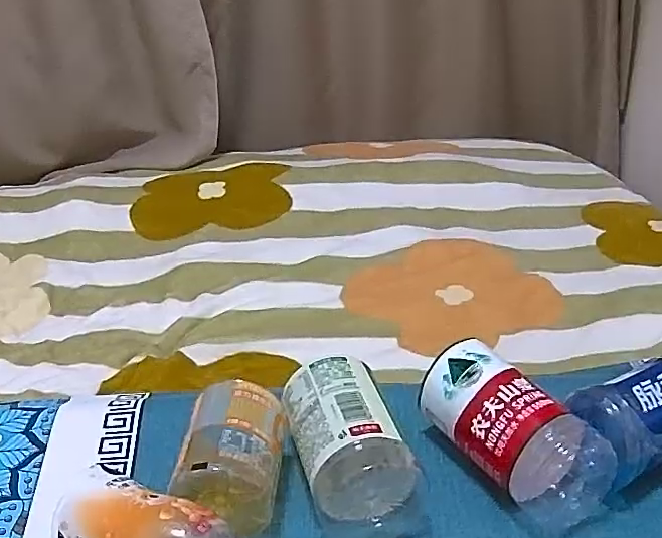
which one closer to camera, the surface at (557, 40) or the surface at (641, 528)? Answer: surface at (641, 528)
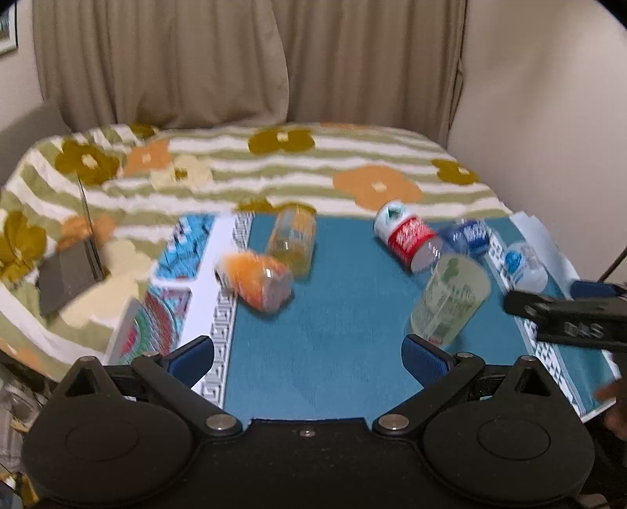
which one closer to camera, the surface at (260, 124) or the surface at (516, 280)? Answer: surface at (516, 280)
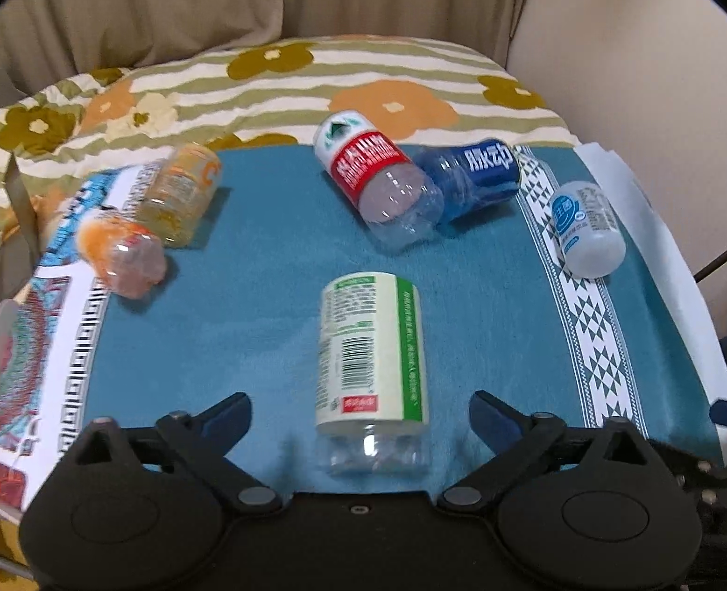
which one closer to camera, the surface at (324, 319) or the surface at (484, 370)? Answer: surface at (324, 319)
